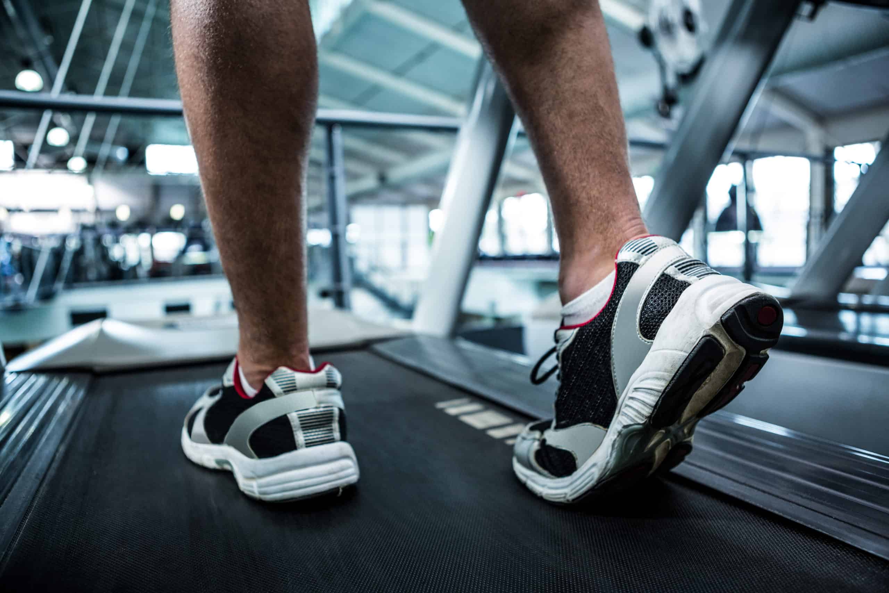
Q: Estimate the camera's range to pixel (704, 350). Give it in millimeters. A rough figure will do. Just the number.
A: 501
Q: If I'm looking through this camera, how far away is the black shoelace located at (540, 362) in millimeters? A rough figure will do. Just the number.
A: 696
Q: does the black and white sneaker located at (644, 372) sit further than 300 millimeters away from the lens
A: yep
